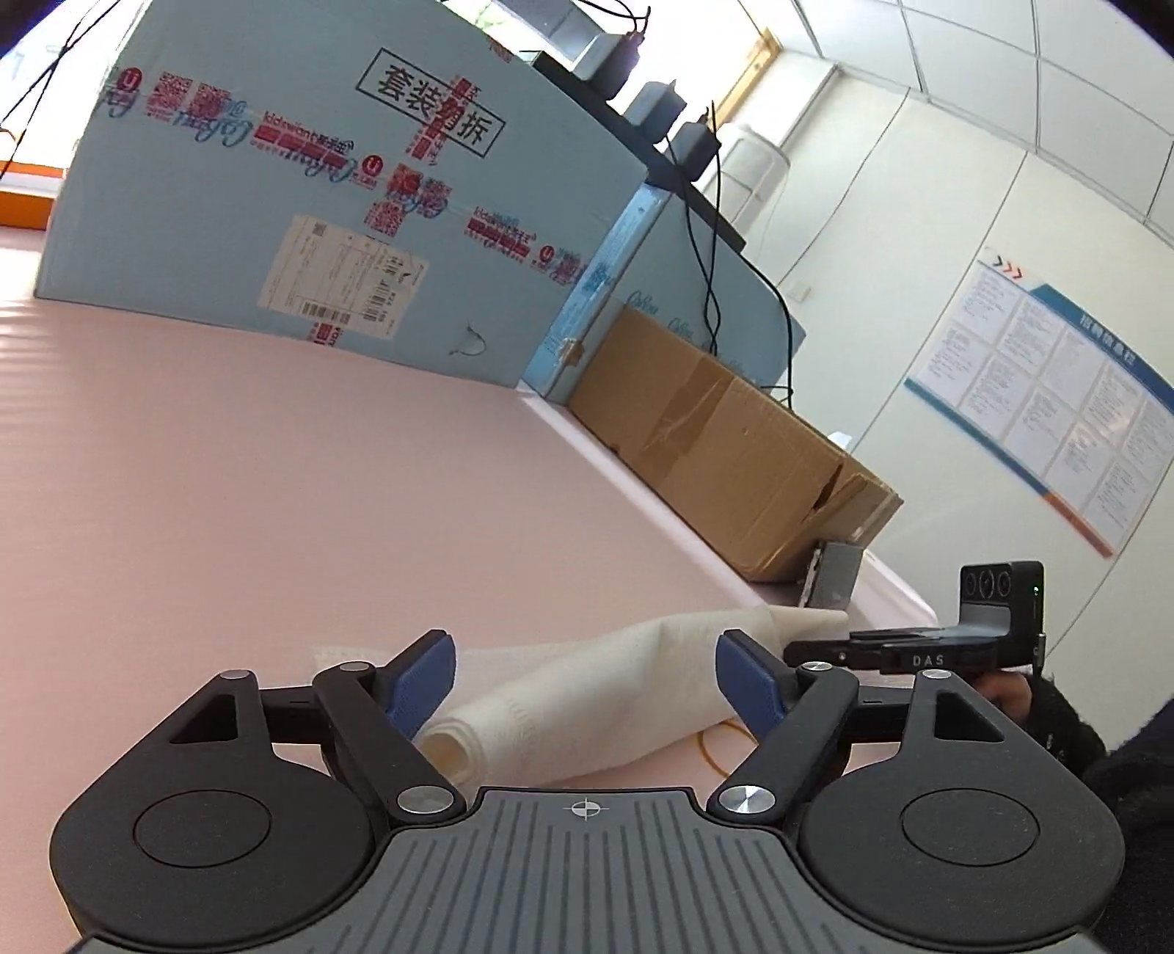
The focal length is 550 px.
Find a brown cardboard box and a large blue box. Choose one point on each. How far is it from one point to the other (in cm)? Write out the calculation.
Brown cardboard box: pixel (727, 469), depth ≈ 49.3 cm
Large blue box: pixel (330, 204), depth ≈ 31.9 cm
Offset in the image plane ≈ 36.3 cm
Depth offset = 49.3 - 31.9 = 17.4 cm
Distance = sqrt(offset in the image plane^2 + depth offset^2) = sqrt(36.3^2 + 17.4^2) = 40.3 cm
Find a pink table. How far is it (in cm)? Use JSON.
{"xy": [293, 456], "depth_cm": 25.4}
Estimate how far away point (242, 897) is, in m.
0.038
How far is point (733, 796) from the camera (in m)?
0.061
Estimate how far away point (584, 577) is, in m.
0.326
